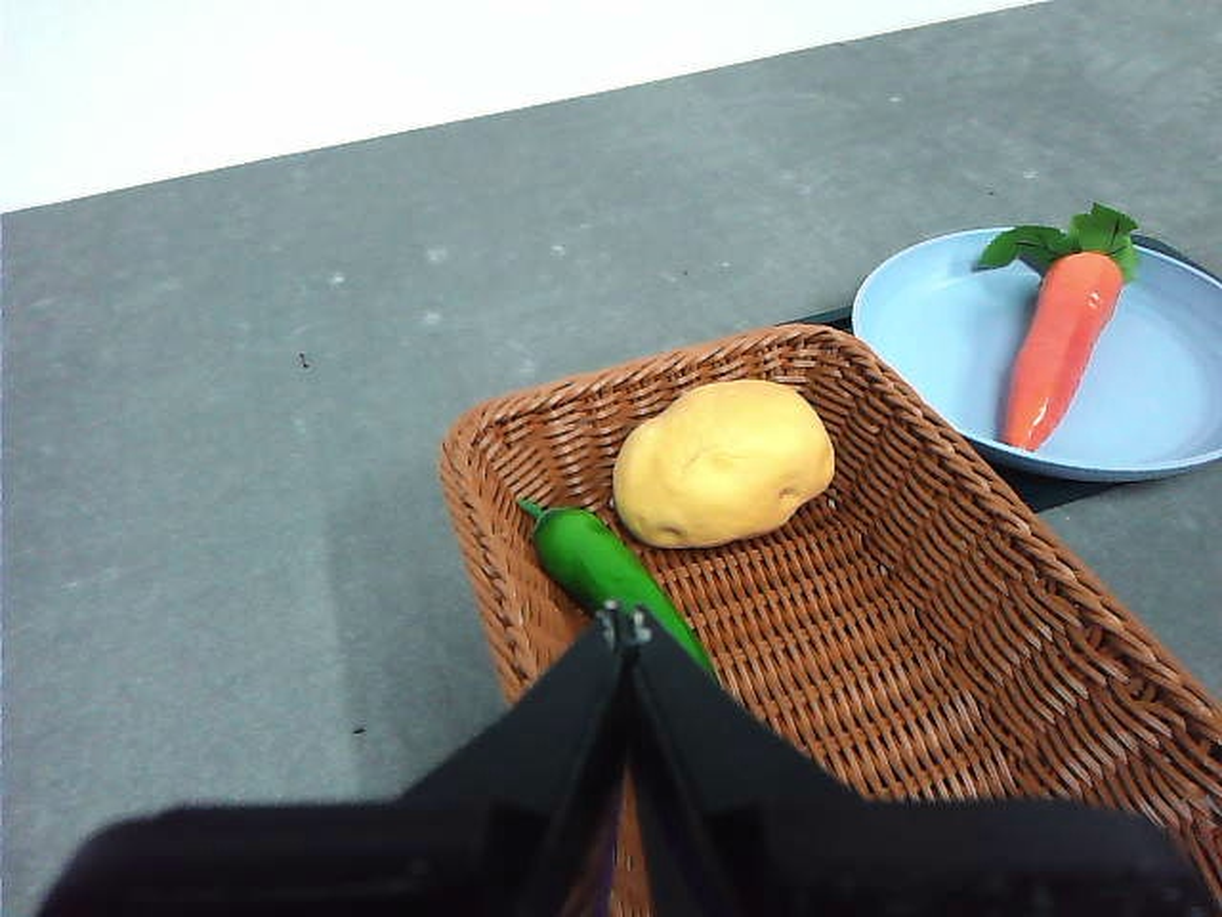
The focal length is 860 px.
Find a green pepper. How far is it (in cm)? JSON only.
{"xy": [596, 568], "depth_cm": 33.0}
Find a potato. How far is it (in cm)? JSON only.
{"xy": [715, 472], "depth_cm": 33.2}
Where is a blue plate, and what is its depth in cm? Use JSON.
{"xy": [944, 319], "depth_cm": 49.5}
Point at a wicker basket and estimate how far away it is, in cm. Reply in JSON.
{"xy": [913, 631], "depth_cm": 33.8}
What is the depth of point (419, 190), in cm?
64.6
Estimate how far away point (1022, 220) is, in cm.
57.7
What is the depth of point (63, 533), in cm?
41.3
